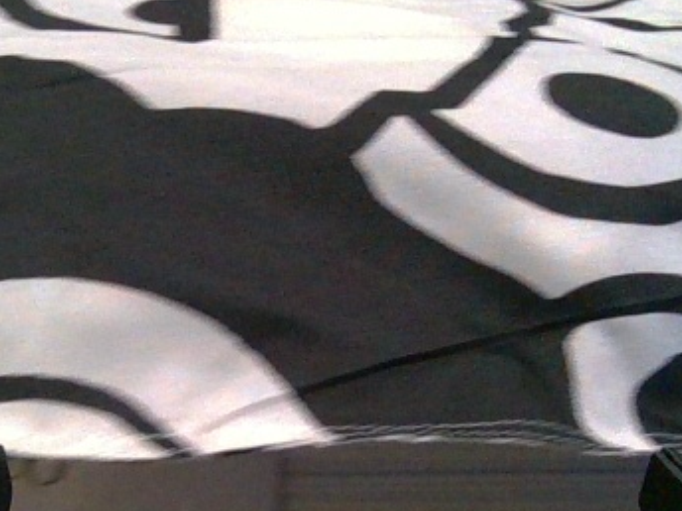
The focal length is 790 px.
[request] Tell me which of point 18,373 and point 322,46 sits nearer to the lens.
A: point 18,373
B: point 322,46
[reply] A
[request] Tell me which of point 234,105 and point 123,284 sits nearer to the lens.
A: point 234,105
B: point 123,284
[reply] B
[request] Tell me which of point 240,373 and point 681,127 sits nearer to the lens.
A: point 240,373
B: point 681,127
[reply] A
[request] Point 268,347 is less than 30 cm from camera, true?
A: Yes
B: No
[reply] A
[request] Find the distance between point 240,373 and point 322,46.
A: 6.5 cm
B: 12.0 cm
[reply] B
